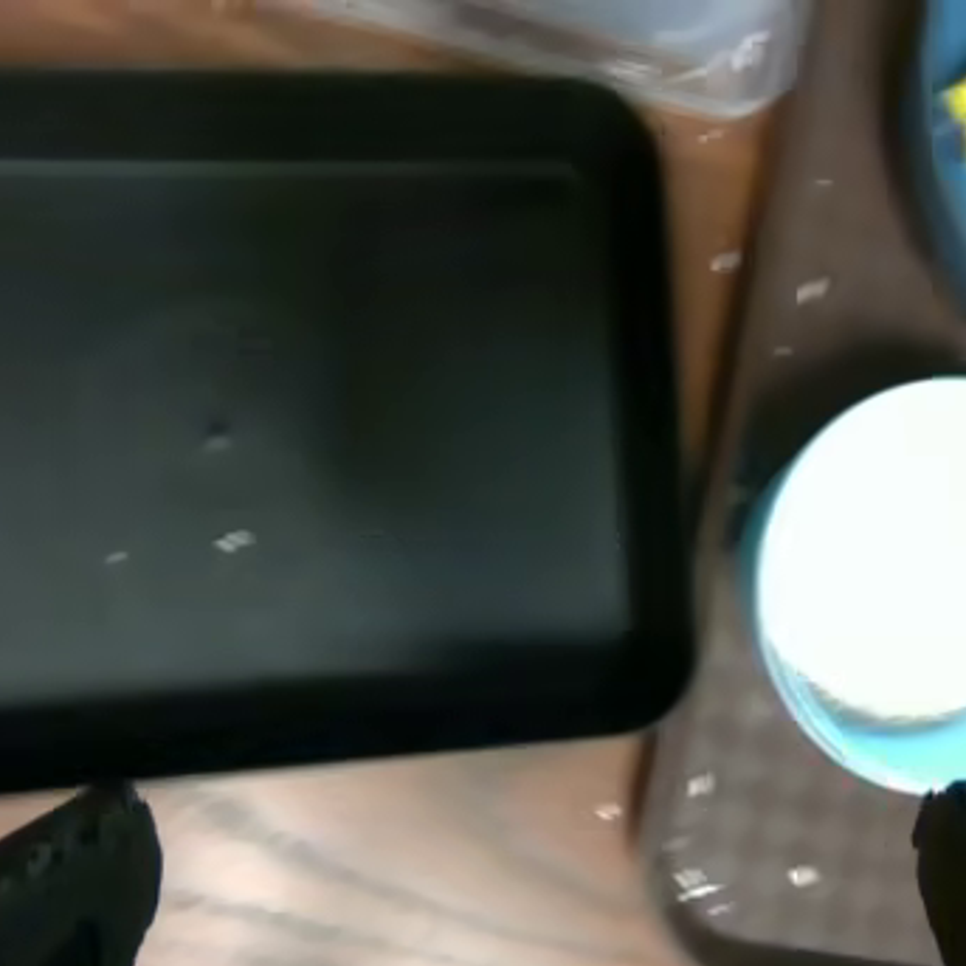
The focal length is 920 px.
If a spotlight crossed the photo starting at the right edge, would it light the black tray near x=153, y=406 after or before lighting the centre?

after

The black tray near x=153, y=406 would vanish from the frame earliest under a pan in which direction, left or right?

right

